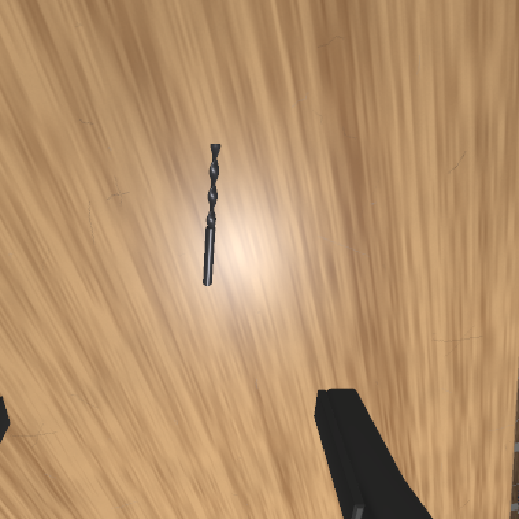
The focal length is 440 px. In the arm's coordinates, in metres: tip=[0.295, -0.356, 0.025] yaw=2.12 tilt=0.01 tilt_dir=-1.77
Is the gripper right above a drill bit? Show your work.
Drill bit: pixel (211, 218)
Spot straight below the gripper: (184, 224)
Gap right in the picture ~ 0.013 m
Gap up in the picture ~ 0.005 m
Picture right, in the arm's axes = (cos(yaw), sin(yaw)) = (cos(2.12), sin(2.12)) = (-0.522, 0.853)
Picture up, in the arm's axes = (-sin(yaw), cos(yaw)) = (-0.853, -0.522)
Move = gap right * picture right + gap up * picture up = 0.013 * (-0.522, 0.853) + 0.005 * (-0.853, -0.522) = (-0.011, 0.008) m
Target = tip + move = (0.295, -0.356) + (-0.011, 0.008) = (0.284, -0.348) m
Distance to move = sqrt((-0.011)**2 + 0.008**2) = 0.014 m
Lined up (within 0.02 m)? 0.014 < 0.02, so yes
